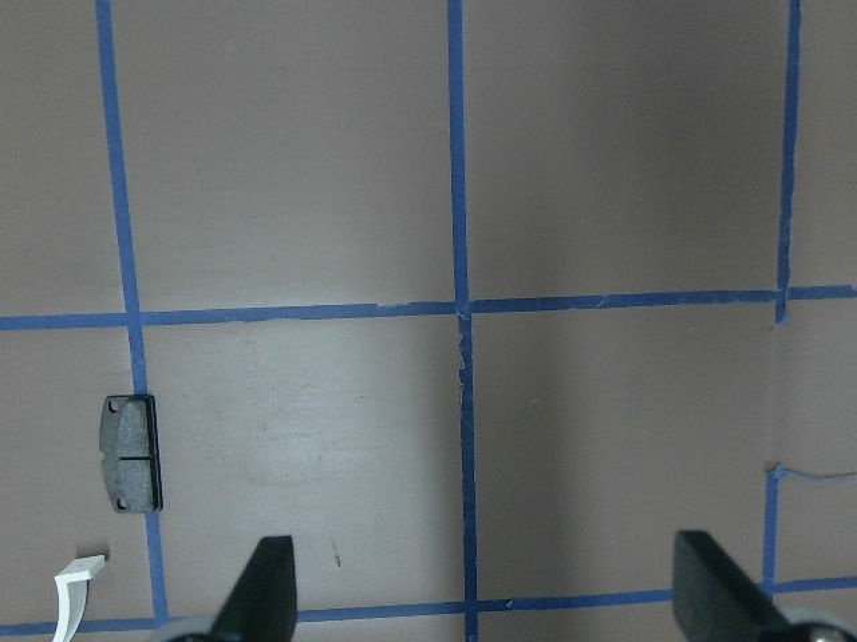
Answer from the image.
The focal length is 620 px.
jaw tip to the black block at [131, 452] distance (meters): 0.378
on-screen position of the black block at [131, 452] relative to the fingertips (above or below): above
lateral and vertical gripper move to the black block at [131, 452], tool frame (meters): left 0.235 and down 0.071
